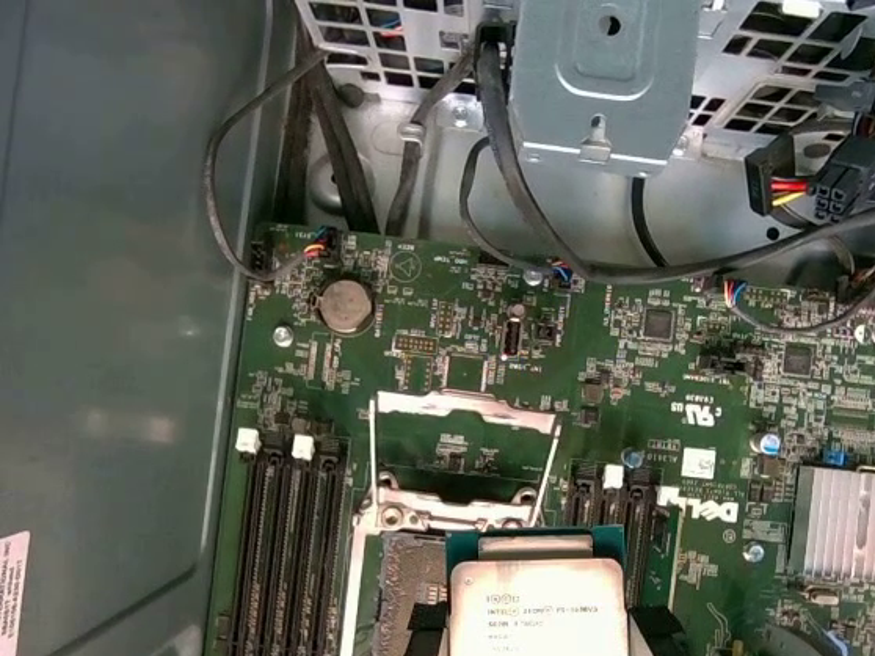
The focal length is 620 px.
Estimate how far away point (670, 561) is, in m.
0.24
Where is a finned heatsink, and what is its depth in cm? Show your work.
Pixel: (855, 518)
Edges: (850, 579), (861, 473)
Apparent span = √((861 − 850)² + (579 − 473)²) = 107 px
Physical span ≈ 4.1 cm
Distance from the camera = focal length × physical span / apparent span = 620 × 4.1 / 107 = 23.8 cm
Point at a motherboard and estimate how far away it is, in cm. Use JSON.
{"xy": [789, 479], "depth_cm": 24.8}
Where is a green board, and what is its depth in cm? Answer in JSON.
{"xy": [612, 360], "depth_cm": 24.6}
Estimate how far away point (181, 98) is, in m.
0.18
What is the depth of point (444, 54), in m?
0.22
